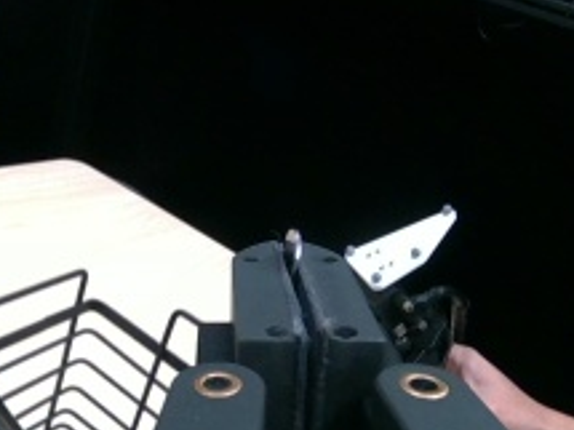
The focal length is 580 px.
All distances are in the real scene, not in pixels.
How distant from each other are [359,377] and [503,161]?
127.0cm

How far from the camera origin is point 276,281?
0.098 m

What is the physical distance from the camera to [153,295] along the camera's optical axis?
0.508 metres

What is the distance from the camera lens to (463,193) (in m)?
1.311

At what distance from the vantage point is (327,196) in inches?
57.74

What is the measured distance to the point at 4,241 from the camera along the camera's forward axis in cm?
50.0

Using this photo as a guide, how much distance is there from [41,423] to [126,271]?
8.21 inches

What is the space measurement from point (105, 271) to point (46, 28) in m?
1.269

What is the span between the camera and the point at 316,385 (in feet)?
0.259

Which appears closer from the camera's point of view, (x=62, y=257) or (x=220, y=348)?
(x=220, y=348)

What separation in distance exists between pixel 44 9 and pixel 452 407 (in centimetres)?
169.5

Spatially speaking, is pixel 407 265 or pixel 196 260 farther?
pixel 196 260

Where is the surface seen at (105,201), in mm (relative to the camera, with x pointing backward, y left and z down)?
(-641, 205, -15)

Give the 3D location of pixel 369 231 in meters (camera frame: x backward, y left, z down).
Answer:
(-1.425, -0.196, 0.041)

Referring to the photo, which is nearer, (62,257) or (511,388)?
(511,388)

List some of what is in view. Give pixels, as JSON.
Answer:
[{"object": "thin metal utensil", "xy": [292, 244]}, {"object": "basket", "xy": [65, 329]}]

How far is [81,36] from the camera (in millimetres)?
1610

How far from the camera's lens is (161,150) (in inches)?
67.43
